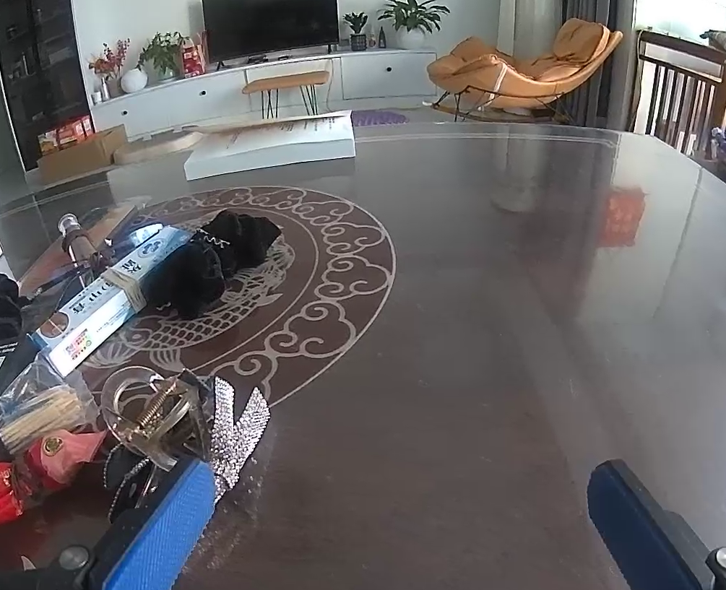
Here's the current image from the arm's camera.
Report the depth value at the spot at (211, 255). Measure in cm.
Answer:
roughly 29.1 cm
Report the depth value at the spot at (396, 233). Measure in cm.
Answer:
roughly 36.3 cm
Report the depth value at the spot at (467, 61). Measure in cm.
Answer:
roughly 202.4 cm
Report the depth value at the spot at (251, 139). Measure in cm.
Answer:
roughly 54.3 cm
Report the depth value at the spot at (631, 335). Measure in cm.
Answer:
roughly 24.7 cm
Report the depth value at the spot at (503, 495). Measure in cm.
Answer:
roughly 17.4 cm
